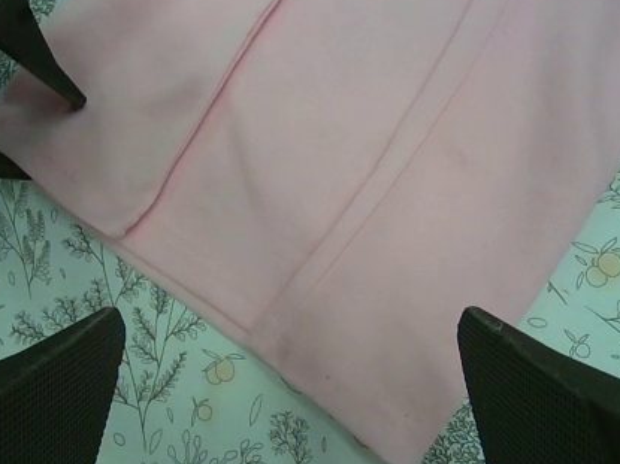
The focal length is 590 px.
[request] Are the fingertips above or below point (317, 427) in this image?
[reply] Above
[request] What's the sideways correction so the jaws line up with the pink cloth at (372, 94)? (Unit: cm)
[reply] Right by 3.6 cm
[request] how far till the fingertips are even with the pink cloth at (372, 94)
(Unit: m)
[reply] 0.141 m
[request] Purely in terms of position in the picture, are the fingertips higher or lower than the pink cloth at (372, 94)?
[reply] Lower
